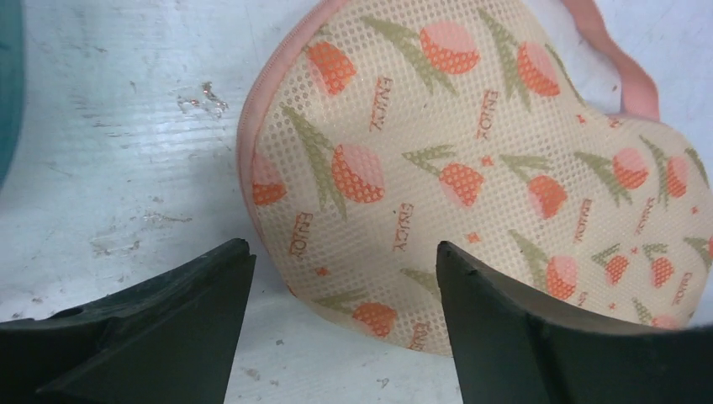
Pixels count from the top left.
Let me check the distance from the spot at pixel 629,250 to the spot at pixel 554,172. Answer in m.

around 0.079m

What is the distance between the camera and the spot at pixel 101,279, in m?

around 0.161m

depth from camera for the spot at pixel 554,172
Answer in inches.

around 6.9in

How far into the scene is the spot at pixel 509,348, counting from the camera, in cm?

around 7.7cm

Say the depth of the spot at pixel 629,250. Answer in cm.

around 20.5cm

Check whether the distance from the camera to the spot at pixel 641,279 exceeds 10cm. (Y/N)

Y

